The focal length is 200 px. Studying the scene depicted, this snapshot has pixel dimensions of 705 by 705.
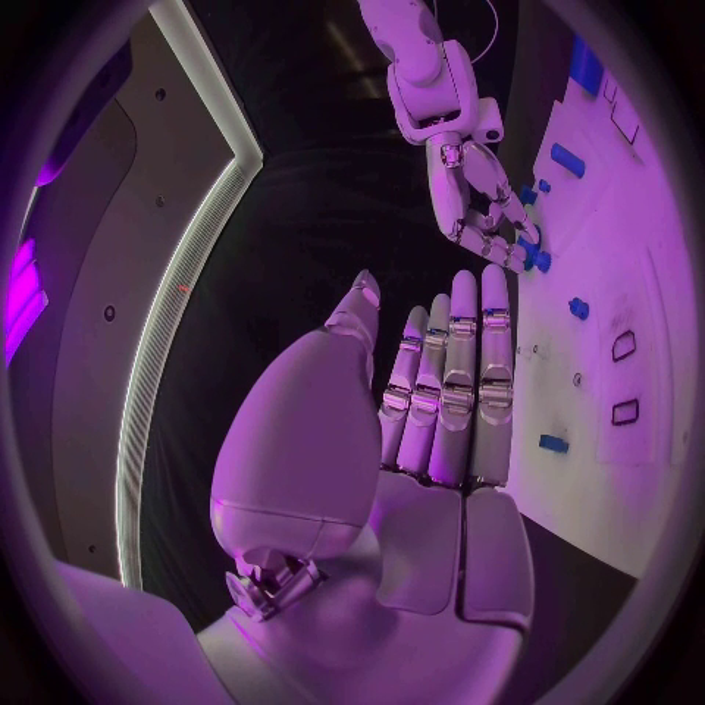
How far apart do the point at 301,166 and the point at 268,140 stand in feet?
1.382

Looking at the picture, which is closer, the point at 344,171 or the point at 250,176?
the point at 344,171

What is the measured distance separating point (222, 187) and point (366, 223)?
3.447 ft

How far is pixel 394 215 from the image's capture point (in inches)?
27.82

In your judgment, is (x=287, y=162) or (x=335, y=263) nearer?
(x=335, y=263)

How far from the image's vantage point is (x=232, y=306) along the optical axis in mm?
798

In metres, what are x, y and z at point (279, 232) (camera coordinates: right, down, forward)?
(-0.361, -0.448, 0.824)

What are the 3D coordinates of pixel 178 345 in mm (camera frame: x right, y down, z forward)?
(-1004, -33, 852)

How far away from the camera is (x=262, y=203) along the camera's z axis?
928mm

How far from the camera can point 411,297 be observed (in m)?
0.625

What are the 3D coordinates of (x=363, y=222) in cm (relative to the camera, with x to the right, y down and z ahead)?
(2.3, -41.4, 72.7)

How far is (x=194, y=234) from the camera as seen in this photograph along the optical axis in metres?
0.885

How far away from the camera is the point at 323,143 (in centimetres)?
93.4

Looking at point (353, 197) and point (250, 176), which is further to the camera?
point (250, 176)

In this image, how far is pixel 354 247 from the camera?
2.329ft

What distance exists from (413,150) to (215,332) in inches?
46.93

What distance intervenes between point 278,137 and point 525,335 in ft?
5.045

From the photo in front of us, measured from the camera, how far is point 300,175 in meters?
0.901

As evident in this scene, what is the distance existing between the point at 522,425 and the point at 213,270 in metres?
1.306

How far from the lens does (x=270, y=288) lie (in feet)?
2.494

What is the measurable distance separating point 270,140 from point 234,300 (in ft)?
3.184
